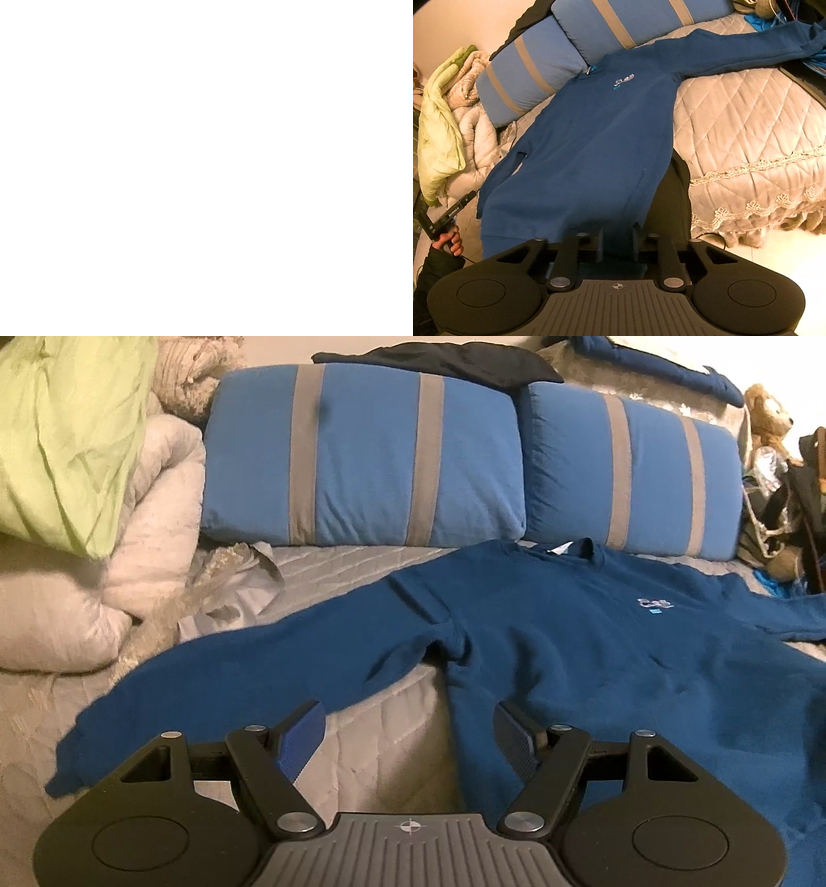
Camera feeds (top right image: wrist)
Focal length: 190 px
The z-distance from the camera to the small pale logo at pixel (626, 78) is 47.4 cm.
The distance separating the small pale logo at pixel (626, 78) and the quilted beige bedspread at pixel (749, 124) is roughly 34.9 cm.
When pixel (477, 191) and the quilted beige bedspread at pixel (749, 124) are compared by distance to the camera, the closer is the quilted beige bedspread at pixel (749, 124).
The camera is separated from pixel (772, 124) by 21.8 cm.
